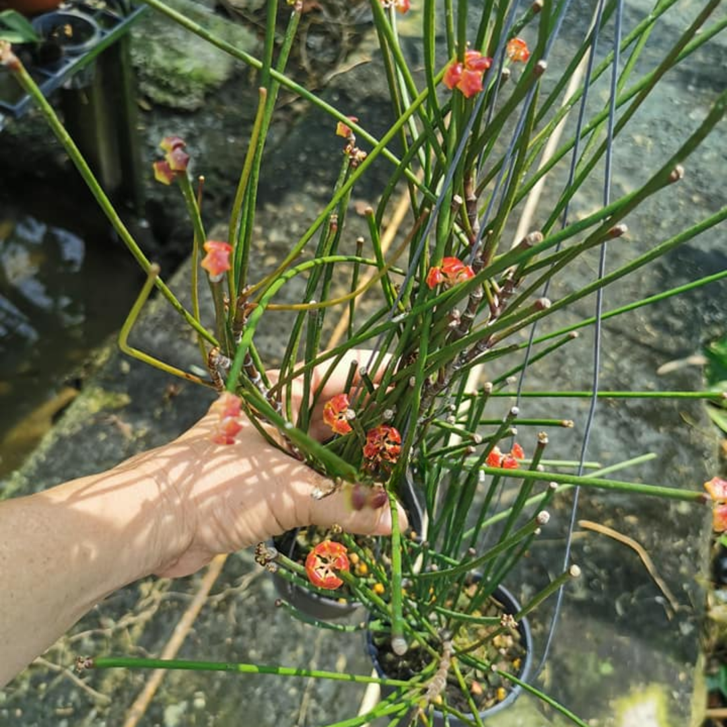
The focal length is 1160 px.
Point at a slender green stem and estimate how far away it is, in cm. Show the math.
Pixel: (235, 670)
Opposite edges: (91, 661), (409, 682)
Apparent size = sqrt((409 - 91)^2 + (682 - 661)^2) = 319 px
Physical size ≈ 16.8 cm
Distance = focal length * physical size / apparent size = 1160 * 16.8 / 319 = 61.1 cm
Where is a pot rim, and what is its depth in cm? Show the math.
Pixel: (523, 672)
Opposite edges: (374, 666), (533, 647)
Apparent size = sqrt((533 - 374)^2 + (666 - 647)^2) = 160 px
Physical size ≈ 10.8 cm
Distance = focal length * physical size / apparent size = 1160 * 10.8 / 160 = 78.3 cm
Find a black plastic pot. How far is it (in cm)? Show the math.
Pixel: (305, 594)
Opposite edges: (273, 543), (333, 620)
Apparent size = sqrt((333 - 273)^2 + (620 - 543)^2) = 98 px
Physical size ≈ 6.9 cm
Distance = focal length * physical size / apparent size = 1160 * 6.9 / 98 = 81.7 cm
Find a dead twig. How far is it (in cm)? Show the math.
Pixel: (641, 555)
Opposite edges: (579, 520), (680, 605)
Apparent size = sqrt((680 - 579)^2 + (605 - 520)^2) = 132 px
Physical size ≈ 11.4 cm
Distance = focal length * physical size / apparent size = 1160 * 11.4 / 132 = 100.2 cm
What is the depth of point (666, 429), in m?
1.08
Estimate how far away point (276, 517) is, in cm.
72.0
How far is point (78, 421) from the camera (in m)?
1.05
